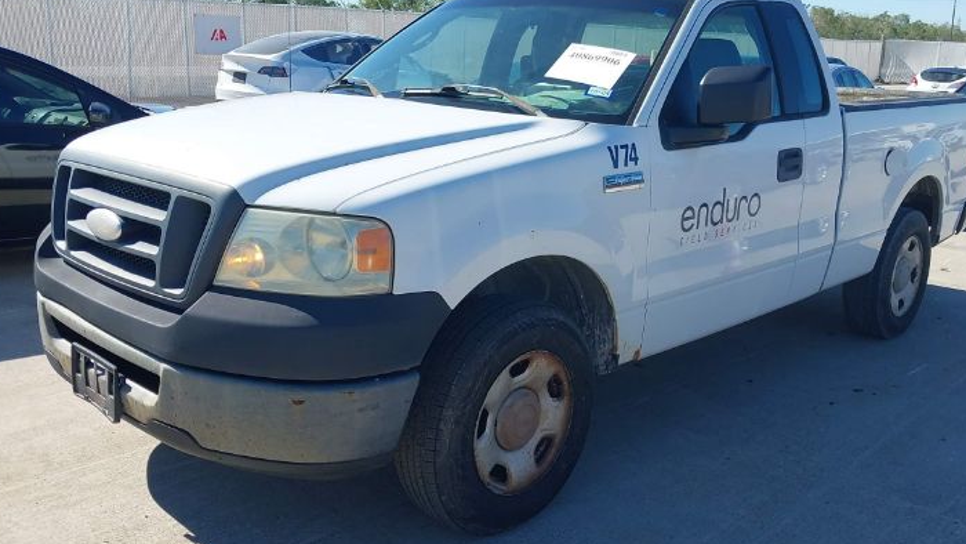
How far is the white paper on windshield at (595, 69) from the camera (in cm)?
408.6
